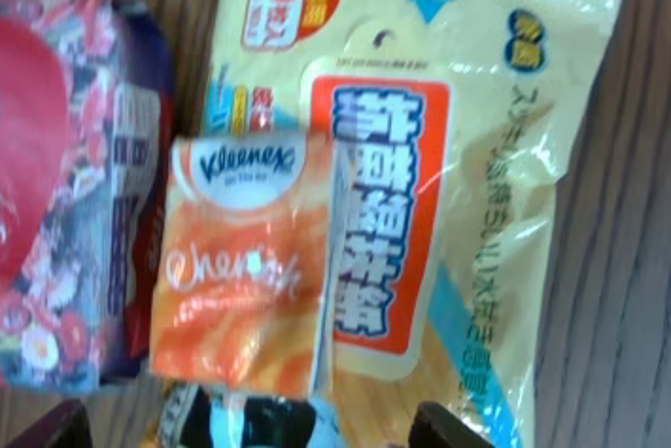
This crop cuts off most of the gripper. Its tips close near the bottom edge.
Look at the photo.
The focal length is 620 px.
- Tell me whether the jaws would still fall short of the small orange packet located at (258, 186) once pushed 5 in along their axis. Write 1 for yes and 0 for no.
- 0
